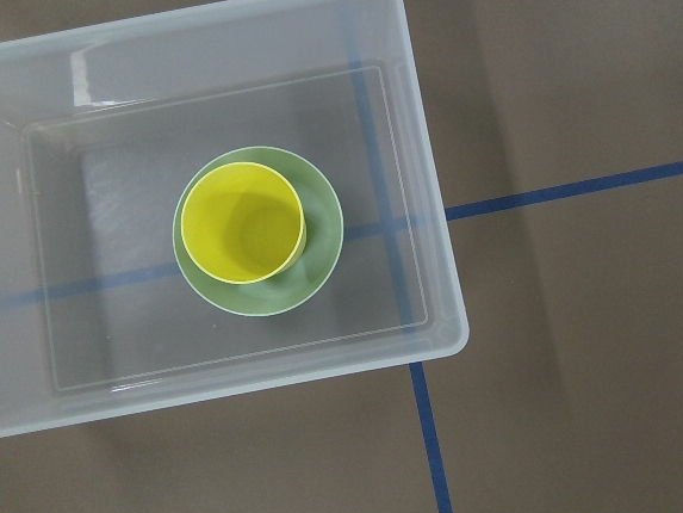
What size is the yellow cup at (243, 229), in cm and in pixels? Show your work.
Real size ≈ 7.9 cm
Edge pixels: (243, 162), (243, 283)
Size in the image = 283 - 162 = 121 px
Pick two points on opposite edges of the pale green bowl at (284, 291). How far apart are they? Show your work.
Real size ≈ 11.8 cm
Edge pixels: (258, 147), (258, 315)
Size in the image = 315 - 147 = 168 px
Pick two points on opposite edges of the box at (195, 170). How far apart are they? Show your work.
Real size ≈ 23.7 cm
Edge pixels: (167, 12), (236, 393)
Size in the image = √((236 - 167)² + (393 - 12)²) = 387 px
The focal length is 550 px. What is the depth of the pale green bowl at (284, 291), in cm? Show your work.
Depth = focal length × real size / size in the image = 550 × 11.8 / 168 = 38.6 cm
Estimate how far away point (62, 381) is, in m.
0.417
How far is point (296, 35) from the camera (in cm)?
38.7
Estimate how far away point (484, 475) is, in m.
0.406
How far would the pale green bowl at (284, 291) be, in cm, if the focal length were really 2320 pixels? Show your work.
Depth = focal length × real size / size in the image = 2320 × 11.8 / 168 = 163.0 cm
